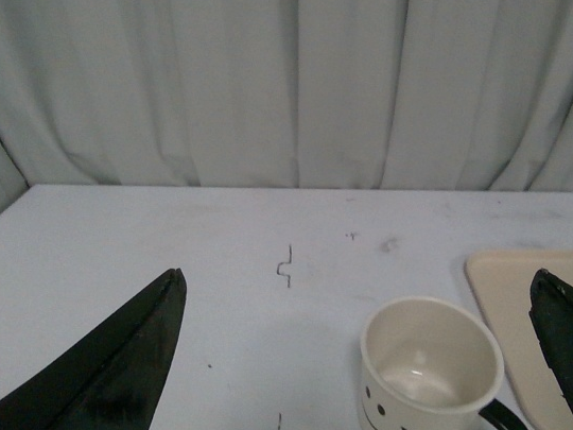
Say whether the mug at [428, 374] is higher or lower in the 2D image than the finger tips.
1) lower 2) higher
1)
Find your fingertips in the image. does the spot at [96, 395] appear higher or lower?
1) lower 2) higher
1)
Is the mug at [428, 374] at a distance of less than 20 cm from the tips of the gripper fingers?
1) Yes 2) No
2)
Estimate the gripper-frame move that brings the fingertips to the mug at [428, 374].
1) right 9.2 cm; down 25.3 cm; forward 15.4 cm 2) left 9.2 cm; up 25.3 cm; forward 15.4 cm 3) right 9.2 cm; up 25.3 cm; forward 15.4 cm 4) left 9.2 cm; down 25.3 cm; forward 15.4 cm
1)
